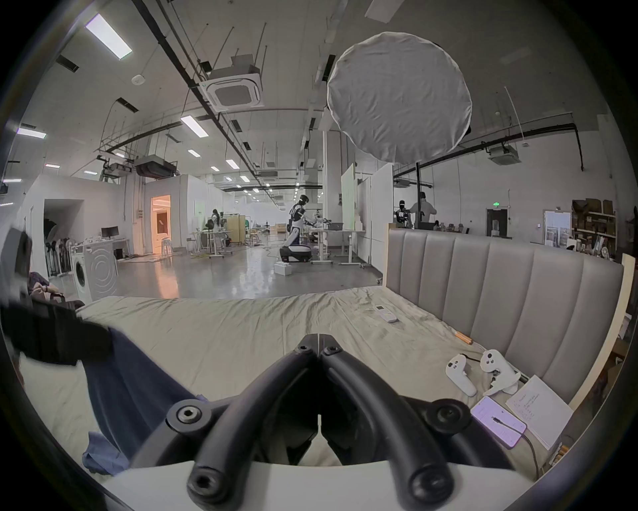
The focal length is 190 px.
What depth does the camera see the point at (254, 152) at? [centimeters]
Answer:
706 centimeters
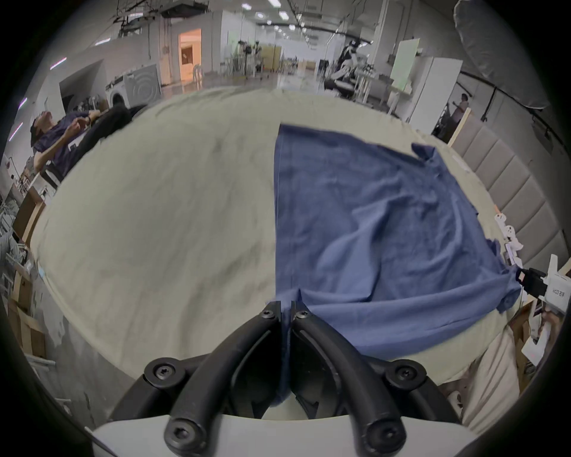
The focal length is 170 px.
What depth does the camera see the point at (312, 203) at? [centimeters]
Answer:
22 centimeters
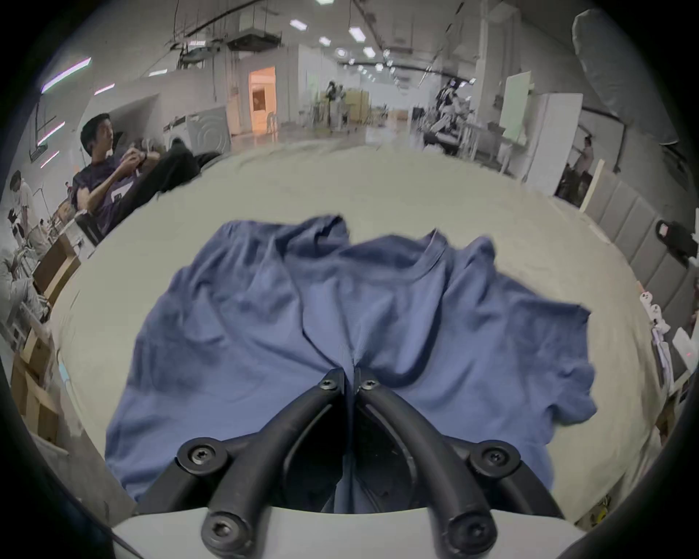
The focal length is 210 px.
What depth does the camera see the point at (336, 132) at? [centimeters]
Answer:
425 centimeters
